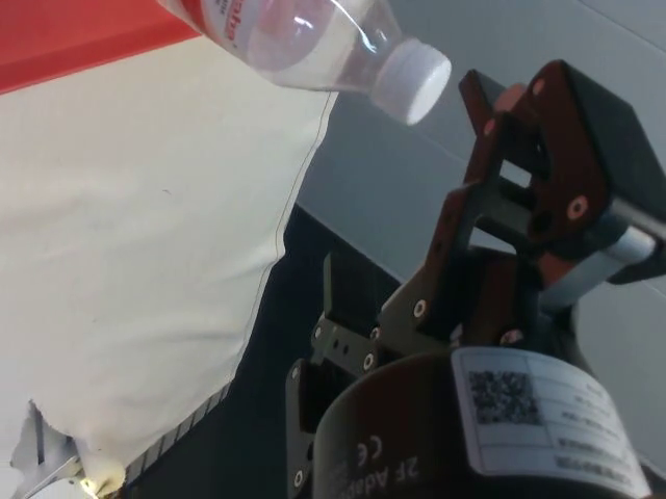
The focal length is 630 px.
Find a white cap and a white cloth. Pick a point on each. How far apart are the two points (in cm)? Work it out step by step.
White cap: pixel (414, 75), depth ≈ 25.5 cm
White cloth: pixel (153, 166), depth ≈ 56.1 cm
Gap in the image plane ≈ 19.2 cm
Depth gap = 56.1 − 25.5 = 30.6 cm
Total distance = √(gap in the image plane² + depth gap²) = √(19.2² + 30.6²) = 36.1 cm
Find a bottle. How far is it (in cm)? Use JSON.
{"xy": [338, 46], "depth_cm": 25.6}
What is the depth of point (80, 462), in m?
0.81
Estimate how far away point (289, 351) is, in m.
1.31
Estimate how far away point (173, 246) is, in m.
0.69
